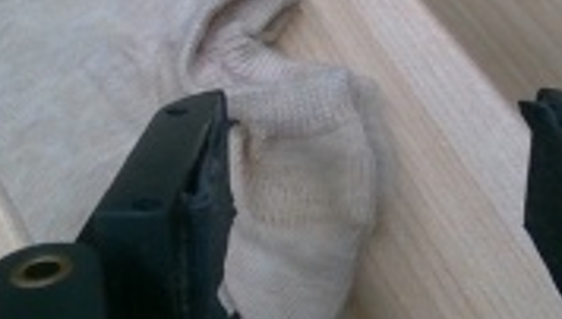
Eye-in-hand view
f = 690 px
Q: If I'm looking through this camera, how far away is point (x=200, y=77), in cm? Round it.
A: 16 cm
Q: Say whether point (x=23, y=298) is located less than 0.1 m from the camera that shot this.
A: yes
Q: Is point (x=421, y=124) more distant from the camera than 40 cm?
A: no
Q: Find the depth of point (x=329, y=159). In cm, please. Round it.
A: 15 cm
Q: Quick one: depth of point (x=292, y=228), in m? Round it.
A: 0.15 m
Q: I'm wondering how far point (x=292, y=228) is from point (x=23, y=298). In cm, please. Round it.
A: 9 cm
